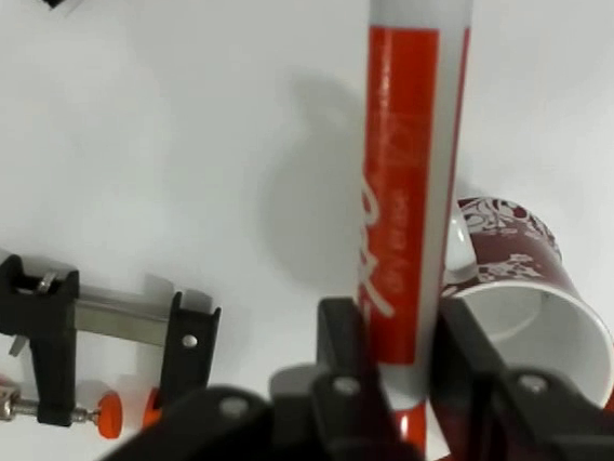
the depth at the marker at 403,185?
Approximately 138 millimeters.
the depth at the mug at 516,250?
Approximately 357 millimeters.
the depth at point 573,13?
Approximately 374 millimeters.
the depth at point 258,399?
Approximately 122 millimeters.
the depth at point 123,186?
Approximately 412 millimeters.
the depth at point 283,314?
Approximately 443 millimeters.
